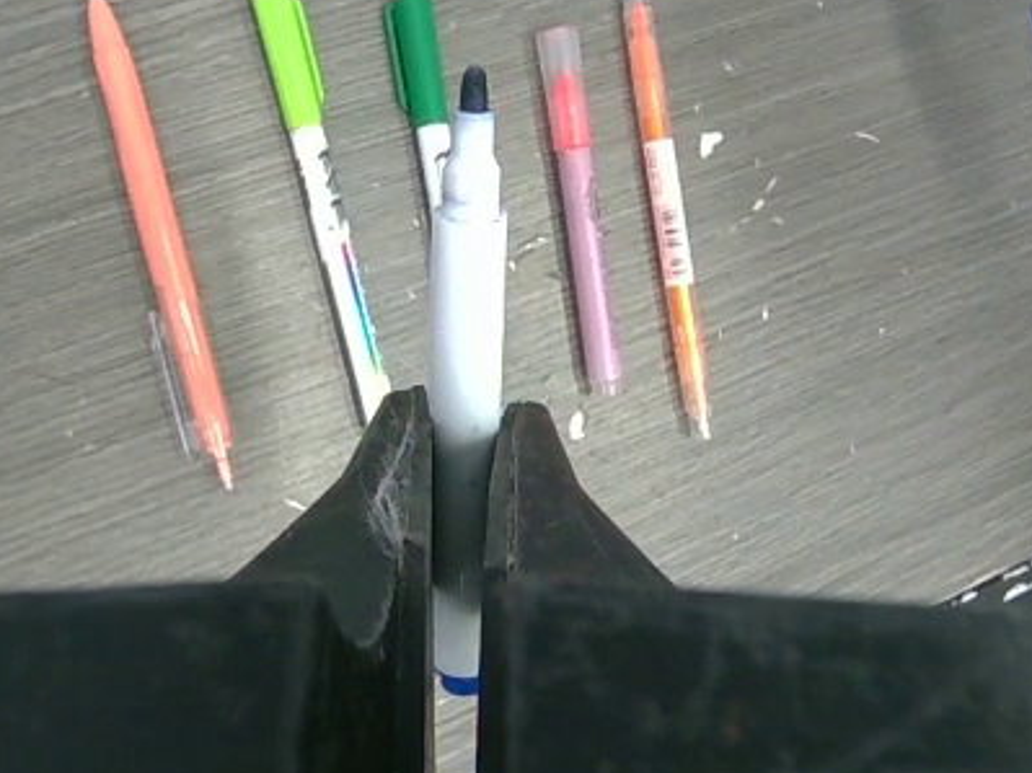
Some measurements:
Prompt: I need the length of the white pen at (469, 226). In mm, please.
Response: 78 millimetres

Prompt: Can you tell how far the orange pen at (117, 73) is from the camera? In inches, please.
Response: 11 inches

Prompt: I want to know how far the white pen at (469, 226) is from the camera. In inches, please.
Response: 5 inches

